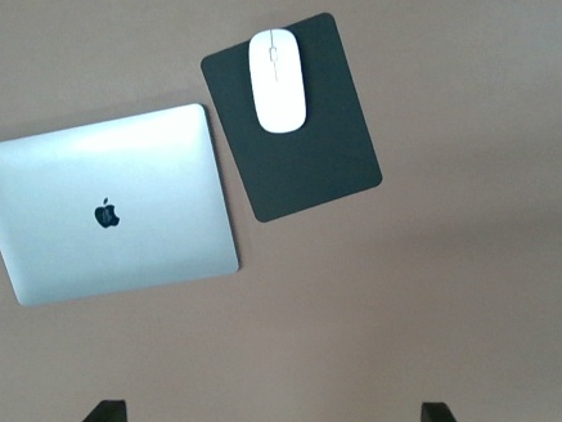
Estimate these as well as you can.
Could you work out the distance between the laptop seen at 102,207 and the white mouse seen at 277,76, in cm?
27.2 centimetres

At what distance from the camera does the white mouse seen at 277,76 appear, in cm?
56.3 centimetres

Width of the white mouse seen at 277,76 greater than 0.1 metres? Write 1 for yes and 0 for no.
0

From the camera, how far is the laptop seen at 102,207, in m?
0.623 metres

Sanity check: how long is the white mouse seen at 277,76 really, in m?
0.113 metres

